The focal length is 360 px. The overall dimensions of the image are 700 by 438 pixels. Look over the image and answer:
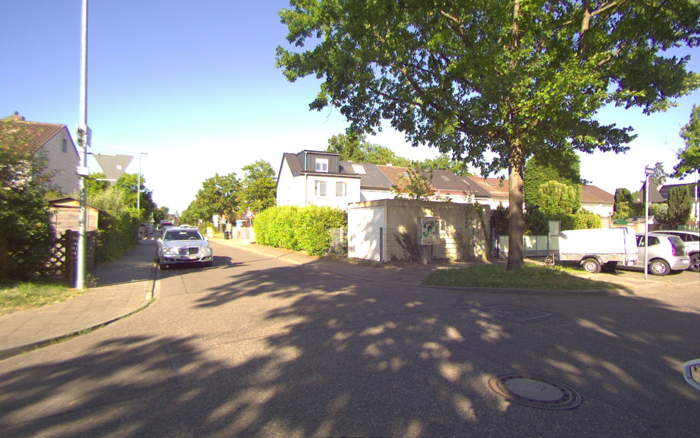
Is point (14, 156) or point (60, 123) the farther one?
point (60, 123)

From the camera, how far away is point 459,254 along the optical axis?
51.2 feet

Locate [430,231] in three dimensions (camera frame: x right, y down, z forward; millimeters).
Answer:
(2985, 363, 13748)

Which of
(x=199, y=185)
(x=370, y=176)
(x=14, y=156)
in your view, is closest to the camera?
(x=14, y=156)

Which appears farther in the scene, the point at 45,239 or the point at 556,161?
the point at 556,161

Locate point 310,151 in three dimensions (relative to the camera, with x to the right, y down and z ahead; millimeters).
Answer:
(-4066, -6505, 34546)

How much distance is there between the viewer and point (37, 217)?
7.74 meters

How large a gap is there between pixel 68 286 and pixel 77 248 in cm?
93

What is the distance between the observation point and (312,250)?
18.2 meters

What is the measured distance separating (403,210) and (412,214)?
480 mm

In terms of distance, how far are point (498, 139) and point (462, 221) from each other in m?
4.34

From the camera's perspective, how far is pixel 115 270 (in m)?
11.0

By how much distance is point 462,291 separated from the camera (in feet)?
27.7

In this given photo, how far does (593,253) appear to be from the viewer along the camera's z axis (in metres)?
12.7

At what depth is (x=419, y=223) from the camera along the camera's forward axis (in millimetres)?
13463

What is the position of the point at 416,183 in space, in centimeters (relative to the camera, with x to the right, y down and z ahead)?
(480, -271, 2686)

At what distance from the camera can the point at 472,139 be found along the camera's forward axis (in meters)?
11.7

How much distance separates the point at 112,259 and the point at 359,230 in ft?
31.5

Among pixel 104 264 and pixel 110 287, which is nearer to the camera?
pixel 110 287

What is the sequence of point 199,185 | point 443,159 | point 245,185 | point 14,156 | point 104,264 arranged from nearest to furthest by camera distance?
point 14,156 < point 104,264 < point 245,185 < point 199,185 < point 443,159

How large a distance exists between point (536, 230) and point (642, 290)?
926 cm

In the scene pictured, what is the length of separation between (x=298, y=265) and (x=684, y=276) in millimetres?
13145

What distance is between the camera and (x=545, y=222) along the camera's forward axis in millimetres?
18248
